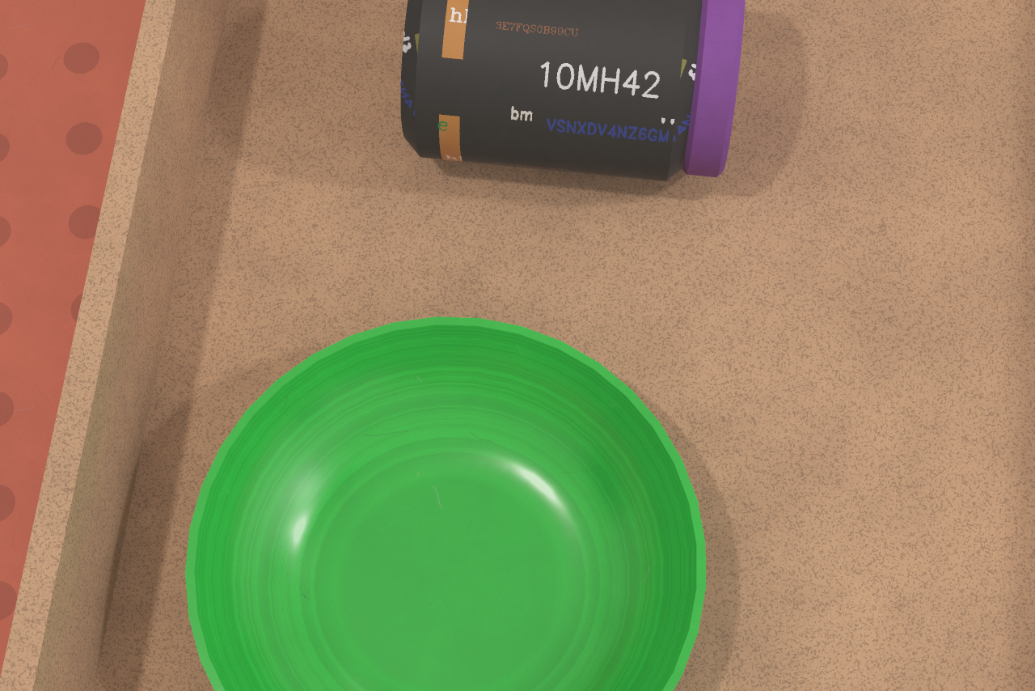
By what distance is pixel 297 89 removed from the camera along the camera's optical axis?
70.8 cm

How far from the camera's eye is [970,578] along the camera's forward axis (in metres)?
0.64

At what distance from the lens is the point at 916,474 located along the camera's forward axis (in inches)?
25.58

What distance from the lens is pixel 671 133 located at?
633 millimetres

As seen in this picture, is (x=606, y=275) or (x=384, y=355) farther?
(x=606, y=275)

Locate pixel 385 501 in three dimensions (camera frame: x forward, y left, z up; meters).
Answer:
(0.644, 0.047, -0.055)

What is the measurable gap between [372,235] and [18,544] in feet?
0.56

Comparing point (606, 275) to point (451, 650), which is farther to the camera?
point (606, 275)

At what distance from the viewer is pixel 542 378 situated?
63.8 centimetres

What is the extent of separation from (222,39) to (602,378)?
0.22m

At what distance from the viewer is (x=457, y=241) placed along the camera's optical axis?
68.4cm

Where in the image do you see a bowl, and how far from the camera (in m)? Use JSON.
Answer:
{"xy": [446, 523], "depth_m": 0.640}

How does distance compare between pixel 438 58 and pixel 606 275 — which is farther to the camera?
pixel 606 275

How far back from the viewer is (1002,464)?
0.65 metres

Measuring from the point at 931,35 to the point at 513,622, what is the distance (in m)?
0.28

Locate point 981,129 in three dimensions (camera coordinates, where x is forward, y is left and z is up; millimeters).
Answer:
(699, -178, 83)

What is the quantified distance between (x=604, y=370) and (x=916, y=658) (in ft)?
0.48

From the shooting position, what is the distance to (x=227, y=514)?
61.8 cm
